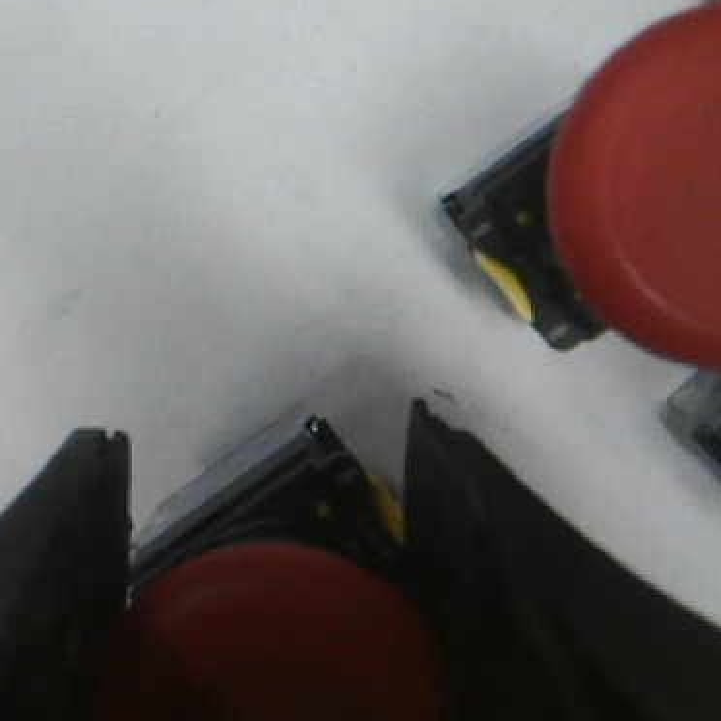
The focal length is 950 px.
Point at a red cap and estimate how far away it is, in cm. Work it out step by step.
Position in the image: (266, 663)
Edge pixels: (105, 665), (439, 660)
Span in pixels = sqrt((439 - 105)**2 + (665 - 660)**2) = 334 px
Actual span ~ 3.3 cm
Depth = focal length * actual span / span in pixels = 950 * 3.3 / 334 = 9.4 cm
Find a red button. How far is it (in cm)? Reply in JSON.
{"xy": [718, 165], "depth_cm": 9.7}
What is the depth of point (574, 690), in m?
0.062
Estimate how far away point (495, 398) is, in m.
0.175
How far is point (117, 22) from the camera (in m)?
0.175
